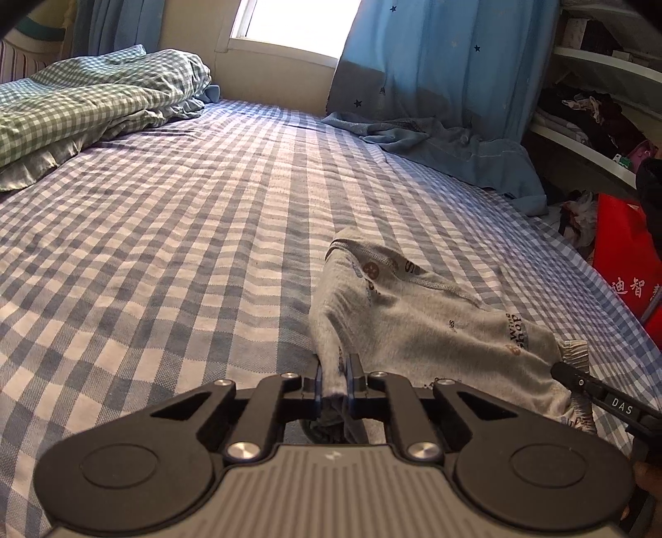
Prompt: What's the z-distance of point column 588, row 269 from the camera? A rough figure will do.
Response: 24 inches

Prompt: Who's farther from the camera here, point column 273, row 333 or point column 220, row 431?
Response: point column 273, row 333

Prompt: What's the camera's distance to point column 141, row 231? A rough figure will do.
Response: 11 inches

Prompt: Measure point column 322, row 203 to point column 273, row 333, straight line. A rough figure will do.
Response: 11 inches

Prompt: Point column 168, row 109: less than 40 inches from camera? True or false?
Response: true

